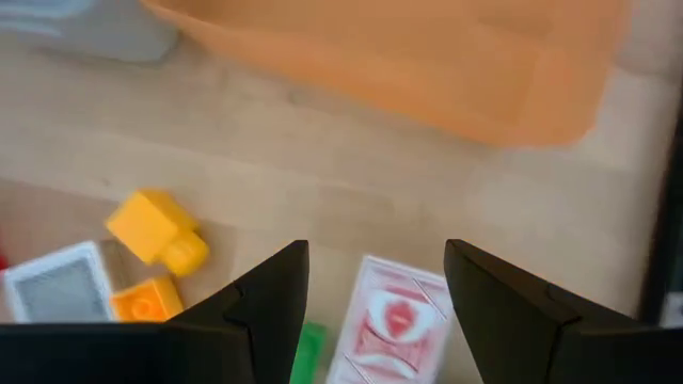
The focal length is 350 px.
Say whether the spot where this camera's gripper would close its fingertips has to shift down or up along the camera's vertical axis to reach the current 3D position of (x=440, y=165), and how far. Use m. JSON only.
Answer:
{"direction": "up", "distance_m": 0.039}

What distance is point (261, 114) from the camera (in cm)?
24.5

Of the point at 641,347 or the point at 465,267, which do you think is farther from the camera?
the point at 465,267

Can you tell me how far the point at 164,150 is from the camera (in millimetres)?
246

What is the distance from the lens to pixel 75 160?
24.7cm

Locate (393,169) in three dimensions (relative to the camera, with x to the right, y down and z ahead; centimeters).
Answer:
(3.5, -1.8, 24.3)

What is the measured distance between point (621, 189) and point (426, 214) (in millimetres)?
138

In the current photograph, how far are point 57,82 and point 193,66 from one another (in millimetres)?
101

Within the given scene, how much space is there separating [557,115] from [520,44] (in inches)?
2.22

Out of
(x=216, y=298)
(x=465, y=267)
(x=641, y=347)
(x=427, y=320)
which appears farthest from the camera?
(x=427, y=320)

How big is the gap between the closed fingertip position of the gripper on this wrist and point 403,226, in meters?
0.138

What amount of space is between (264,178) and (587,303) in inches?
8.24

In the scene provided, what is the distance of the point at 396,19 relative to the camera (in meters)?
0.242

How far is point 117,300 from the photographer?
8.87 inches

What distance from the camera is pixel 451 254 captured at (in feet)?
0.330

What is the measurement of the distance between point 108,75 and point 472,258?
277 millimetres

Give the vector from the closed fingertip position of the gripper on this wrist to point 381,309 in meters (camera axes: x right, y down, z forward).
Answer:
(0.016, 0.060, 0.125)

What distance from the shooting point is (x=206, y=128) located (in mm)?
245

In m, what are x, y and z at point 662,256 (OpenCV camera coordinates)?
(0.214, 0.042, 0.230)

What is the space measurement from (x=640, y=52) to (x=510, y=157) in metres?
0.112

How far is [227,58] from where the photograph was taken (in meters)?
0.245

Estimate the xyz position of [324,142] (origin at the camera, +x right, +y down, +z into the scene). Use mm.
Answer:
(-13, -37, 244)

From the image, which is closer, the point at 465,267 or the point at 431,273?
the point at 465,267

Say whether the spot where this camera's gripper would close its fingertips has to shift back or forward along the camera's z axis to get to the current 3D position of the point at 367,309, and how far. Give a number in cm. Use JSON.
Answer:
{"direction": "forward", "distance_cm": 12.7}

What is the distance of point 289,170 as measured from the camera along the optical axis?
0.244 m

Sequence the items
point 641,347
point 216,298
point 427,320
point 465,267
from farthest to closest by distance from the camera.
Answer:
point 427,320 > point 465,267 > point 216,298 > point 641,347
